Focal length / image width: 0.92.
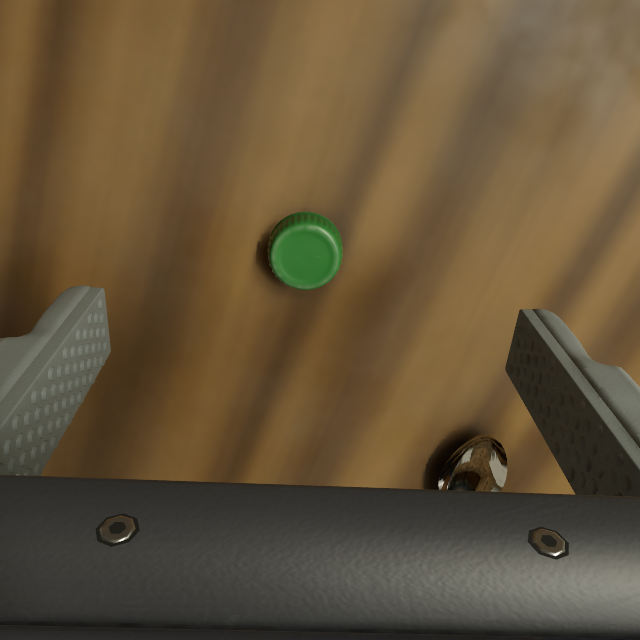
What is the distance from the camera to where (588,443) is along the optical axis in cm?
12.0

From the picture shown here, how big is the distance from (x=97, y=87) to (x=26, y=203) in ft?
0.161

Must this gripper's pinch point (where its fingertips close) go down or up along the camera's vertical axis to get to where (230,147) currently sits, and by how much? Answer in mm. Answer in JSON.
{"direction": "up", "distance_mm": 61}

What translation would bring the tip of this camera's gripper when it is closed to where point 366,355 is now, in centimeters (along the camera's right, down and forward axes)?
(2.1, 1.2, 7.6)

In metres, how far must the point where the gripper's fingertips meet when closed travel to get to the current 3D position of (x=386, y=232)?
0.068

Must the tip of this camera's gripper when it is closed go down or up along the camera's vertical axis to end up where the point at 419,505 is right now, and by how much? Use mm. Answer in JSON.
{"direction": "down", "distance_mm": 21}

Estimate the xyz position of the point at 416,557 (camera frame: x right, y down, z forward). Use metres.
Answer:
(0.011, 0.027, 0.067)

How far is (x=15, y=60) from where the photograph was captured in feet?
0.616

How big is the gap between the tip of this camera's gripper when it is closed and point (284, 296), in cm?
6.5

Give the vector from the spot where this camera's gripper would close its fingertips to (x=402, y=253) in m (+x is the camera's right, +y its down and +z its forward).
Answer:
(0.032, -0.027, 0.057)

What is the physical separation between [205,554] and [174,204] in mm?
164

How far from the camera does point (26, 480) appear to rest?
7.4 centimetres

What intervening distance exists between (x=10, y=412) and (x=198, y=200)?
0.391ft

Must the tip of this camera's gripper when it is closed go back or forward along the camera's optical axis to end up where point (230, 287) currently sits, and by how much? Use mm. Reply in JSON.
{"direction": "forward", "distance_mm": 61}

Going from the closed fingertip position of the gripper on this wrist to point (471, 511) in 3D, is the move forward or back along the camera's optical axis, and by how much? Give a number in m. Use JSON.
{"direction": "back", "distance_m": 0.090}

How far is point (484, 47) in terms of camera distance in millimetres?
190

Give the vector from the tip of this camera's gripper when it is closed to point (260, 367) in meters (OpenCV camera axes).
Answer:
(-0.022, 0.017, 0.077)

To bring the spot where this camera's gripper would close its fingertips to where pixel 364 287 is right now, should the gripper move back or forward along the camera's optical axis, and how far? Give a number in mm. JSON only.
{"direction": "forward", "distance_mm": 62}

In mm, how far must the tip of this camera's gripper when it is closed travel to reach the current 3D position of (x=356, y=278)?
65

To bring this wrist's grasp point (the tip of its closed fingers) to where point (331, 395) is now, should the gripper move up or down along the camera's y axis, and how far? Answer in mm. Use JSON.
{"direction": "down", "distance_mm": 29}
